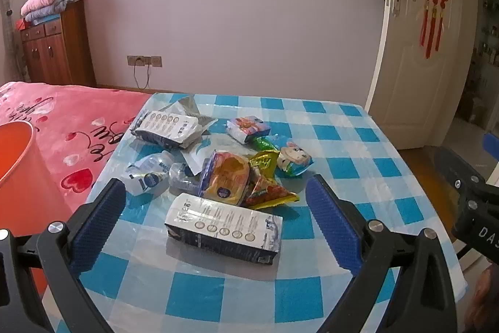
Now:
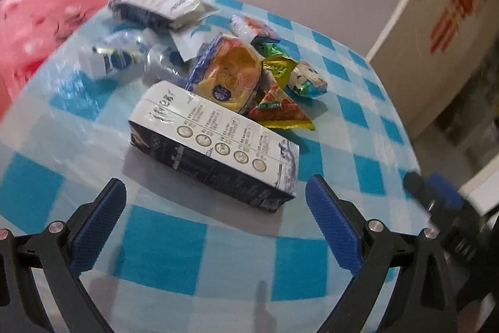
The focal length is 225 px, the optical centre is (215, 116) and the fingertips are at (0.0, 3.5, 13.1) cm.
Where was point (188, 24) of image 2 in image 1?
[193, 142]
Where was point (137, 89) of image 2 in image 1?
[166, 199]
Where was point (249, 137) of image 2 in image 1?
[242, 220]
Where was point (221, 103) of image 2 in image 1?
[224, 199]
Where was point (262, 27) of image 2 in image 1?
[253, 123]
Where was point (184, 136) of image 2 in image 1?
[199, 227]
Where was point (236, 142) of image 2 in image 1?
[233, 225]
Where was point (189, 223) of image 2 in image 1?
[212, 278]
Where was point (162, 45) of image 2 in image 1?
[177, 163]
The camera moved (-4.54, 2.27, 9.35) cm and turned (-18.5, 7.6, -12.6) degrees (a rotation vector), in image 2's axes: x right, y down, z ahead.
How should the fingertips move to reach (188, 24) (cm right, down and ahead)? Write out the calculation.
In image 1: (193, 142)
Lens distortion: too large to triangulate
Estimated depth ≈ 24.2 cm
Right of the camera ≈ -3.1 cm
Down from the camera ≈ -10.6 cm
Offset = (right, down, depth) - fingertips = (-3.1, -10.6, 24.2) - (0.0, 3.5, 13.1) = (-3.1, -14.1, 11.1) cm
Between the fingers? no
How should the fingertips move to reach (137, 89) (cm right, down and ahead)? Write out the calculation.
In image 1: (166, 199)
Lens distortion: too large to triangulate
Estimated depth ≈ 21.0 cm
Right of the camera ≈ -7.7 cm
Down from the camera ≈ -2.6 cm
Offset = (right, down, depth) - fingertips = (-7.7, -2.6, 21.0) - (0.0, 3.5, 13.1) = (-7.7, -6.1, 7.9) cm
Between the fingers? no
